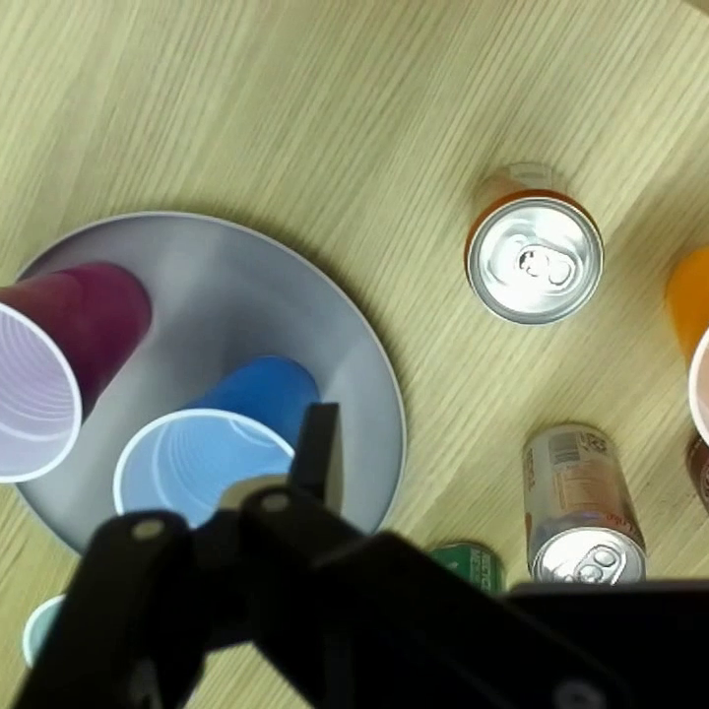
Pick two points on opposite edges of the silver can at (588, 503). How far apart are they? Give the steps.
True span ≈ 5.3 cm
Edges: (524, 506), (631, 502)
Apparent span = √((631 − 524)² + (506 − 502)²) = 107 px
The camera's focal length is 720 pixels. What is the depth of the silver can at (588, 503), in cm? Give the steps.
Distance from the camera = focal length × true span / apparent span = 720 × 5.3 / 107 = 35.7 cm
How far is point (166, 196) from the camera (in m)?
0.408
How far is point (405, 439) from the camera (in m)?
0.438
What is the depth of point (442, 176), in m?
0.385
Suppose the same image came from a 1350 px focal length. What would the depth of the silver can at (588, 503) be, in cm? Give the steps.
Distance from the camera = focal length × true span / apparent span = 1350 × 5.3 / 107 = 66.9 cm
